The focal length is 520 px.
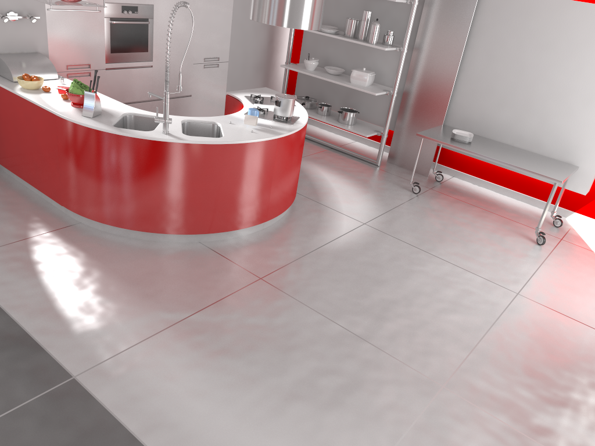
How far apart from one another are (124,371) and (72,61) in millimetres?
3522

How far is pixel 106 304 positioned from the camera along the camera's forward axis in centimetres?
336

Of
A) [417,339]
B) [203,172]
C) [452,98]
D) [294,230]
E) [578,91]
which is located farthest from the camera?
[452,98]

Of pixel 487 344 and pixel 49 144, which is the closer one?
pixel 487 344

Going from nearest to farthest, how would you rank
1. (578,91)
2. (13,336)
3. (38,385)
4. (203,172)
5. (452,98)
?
1. (38,385)
2. (13,336)
3. (203,172)
4. (578,91)
5. (452,98)

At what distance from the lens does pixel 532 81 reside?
17.9 ft

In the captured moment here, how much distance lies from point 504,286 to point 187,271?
102 inches

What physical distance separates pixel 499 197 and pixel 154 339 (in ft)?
15.1

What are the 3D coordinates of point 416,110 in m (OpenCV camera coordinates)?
(1.46, -1.37, 6.29)

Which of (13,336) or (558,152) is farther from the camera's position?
(558,152)

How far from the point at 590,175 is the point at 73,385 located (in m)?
5.18

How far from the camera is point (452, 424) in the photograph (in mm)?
2869

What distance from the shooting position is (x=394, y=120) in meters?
6.59

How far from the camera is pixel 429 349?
3420 millimetres

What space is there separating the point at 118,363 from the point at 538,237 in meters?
4.12

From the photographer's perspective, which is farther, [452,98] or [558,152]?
[452,98]

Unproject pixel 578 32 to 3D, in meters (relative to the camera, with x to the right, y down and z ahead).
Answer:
(2.77, -1.88, 5.09)

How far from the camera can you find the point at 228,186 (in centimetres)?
406

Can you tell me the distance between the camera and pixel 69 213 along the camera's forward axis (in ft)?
14.1

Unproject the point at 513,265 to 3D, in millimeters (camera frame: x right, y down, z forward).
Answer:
(1963, 382, 4672)

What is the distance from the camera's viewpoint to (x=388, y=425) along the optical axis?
2795 mm

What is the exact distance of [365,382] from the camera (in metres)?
3.06

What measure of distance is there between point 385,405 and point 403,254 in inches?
72.7
